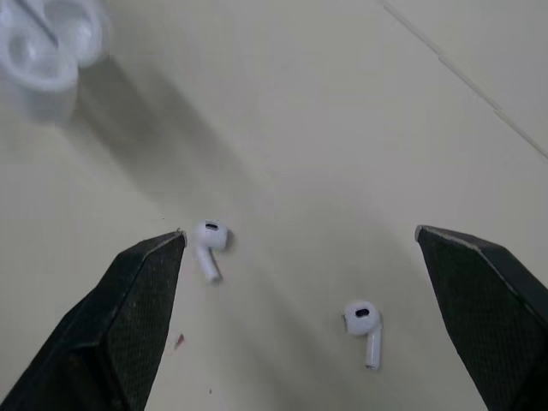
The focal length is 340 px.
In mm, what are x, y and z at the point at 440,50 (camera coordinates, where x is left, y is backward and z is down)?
(-114, -226, -108)

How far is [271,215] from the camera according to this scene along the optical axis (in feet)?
0.610

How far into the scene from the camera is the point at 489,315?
6.9 centimetres

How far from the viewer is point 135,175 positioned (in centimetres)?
19.3

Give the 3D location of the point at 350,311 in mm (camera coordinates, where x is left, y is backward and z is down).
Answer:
(-38, -168, 52)

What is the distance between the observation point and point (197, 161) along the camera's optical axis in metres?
0.196

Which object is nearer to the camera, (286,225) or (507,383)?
(507,383)

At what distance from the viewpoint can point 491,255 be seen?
7.2 cm

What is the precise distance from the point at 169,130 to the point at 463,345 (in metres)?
0.183

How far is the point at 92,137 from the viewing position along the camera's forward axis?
0.199m

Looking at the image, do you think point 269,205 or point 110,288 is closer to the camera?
point 110,288

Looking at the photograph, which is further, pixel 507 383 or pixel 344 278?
pixel 344 278

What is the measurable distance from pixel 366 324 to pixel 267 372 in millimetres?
53

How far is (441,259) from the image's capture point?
89 mm

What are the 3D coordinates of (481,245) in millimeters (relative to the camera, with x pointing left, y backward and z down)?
(-48, -77, 9)

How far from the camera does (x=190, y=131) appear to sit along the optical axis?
20.2 cm

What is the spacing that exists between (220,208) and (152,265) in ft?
0.360

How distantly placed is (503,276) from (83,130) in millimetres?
218

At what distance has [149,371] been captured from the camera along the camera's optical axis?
73 millimetres

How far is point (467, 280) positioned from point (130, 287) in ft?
0.243

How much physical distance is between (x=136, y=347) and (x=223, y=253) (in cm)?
11.1
